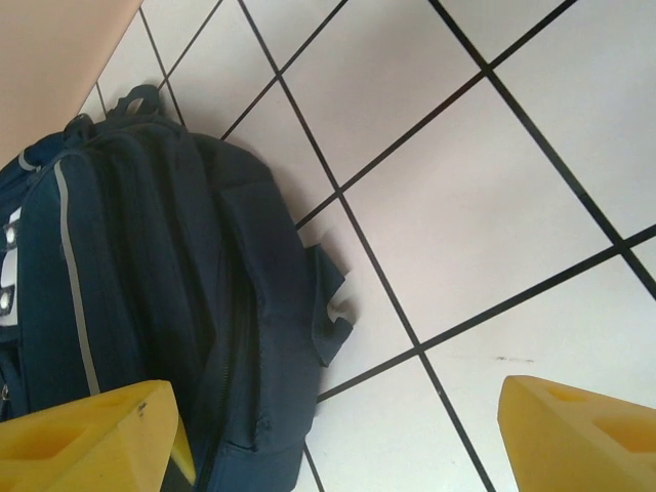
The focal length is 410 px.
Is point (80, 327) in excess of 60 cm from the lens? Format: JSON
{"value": false}
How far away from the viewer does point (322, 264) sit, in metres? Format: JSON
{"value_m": 0.238}
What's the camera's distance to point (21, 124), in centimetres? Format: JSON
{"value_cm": 48.2}
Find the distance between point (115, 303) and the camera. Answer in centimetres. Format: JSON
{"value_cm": 24.8}
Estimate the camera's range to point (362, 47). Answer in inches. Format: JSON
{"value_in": 9.3}
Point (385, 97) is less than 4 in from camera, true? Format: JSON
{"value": false}
